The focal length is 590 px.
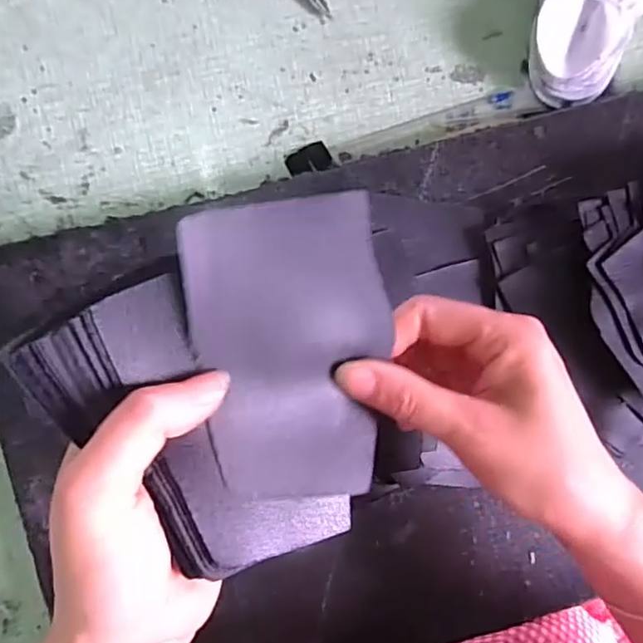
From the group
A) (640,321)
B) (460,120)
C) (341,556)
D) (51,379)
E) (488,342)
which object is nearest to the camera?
(51,379)

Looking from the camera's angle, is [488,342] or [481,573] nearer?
[488,342]

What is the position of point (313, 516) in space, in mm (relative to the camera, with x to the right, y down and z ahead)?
(-2, 78, 231)

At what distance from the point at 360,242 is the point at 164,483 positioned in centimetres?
11.0

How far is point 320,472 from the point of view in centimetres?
23.5

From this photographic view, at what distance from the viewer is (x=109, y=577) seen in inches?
7.48

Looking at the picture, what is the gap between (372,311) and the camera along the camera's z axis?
234mm

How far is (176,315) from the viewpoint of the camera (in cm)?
21.1

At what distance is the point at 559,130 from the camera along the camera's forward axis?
36.4 centimetres

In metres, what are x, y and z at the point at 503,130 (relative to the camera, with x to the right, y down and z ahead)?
(0.114, -0.117, 0.365)

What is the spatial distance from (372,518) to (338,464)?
0.125 m

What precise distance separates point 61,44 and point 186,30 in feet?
0.253

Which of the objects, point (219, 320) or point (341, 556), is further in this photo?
point (341, 556)

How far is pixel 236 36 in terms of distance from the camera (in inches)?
15.71

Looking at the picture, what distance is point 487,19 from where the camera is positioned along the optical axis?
1.307ft

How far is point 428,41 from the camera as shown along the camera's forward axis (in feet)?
1.304

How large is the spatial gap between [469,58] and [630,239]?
6.54 inches

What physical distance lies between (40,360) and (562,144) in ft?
1.033

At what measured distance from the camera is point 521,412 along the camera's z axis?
0.728 feet

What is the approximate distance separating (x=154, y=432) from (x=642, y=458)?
0.991ft

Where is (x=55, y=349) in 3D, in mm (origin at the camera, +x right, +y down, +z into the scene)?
(-86, 10, 203)

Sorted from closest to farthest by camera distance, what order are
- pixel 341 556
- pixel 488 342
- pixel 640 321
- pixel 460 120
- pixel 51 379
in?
pixel 51 379 → pixel 488 342 → pixel 640 321 → pixel 341 556 → pixel 460 120

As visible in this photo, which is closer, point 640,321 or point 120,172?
point 640,321
